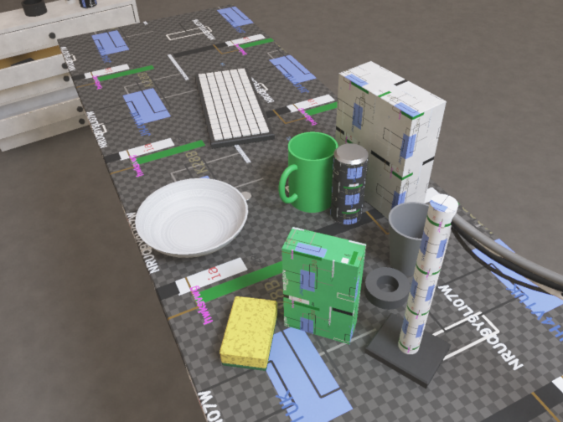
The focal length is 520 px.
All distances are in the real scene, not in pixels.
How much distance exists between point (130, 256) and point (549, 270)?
1615 millimetres

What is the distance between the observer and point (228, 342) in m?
0.674

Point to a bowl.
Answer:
(192,217)

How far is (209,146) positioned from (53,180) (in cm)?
143.4

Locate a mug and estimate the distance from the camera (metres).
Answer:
(309,173), 0.843 metres

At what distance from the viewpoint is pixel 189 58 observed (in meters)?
1.348

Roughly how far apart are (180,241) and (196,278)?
3.27 inches

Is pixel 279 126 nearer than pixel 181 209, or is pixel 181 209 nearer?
pixel 181 209

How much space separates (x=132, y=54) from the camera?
1374 millimetres

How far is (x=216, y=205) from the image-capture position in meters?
0.902

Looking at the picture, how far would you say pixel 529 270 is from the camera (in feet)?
1.619

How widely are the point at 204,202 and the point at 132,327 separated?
2.978 feet

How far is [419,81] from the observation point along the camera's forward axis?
9.139ft

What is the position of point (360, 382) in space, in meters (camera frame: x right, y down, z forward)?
(0.100, 0.218, 0.662)

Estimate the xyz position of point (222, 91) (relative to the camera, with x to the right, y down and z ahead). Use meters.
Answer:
(-0.134, -0.271, 1.182)

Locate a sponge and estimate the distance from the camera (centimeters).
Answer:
[249,333], 68.2 centimeters

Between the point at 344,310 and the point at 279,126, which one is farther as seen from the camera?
the point at 279,126

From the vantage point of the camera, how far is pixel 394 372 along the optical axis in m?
0.671

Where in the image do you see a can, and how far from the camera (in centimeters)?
(348,183), 81.1 centimeters

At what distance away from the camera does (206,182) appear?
35.72 inches
